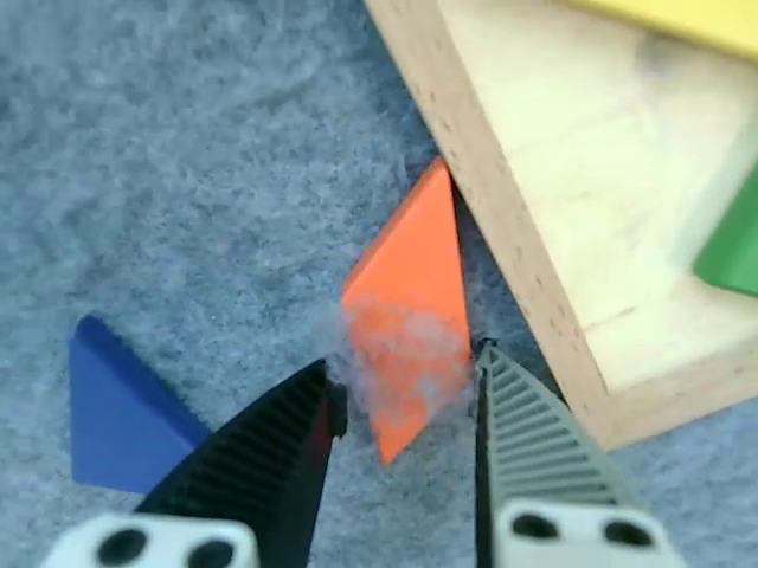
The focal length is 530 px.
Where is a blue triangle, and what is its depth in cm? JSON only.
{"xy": [133, 432], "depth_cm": 12.1}
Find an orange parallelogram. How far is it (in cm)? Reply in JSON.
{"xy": [404, 302], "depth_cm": 10.5}
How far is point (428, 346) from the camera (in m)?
0.110
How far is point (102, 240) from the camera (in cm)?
10.7
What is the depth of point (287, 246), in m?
0.108
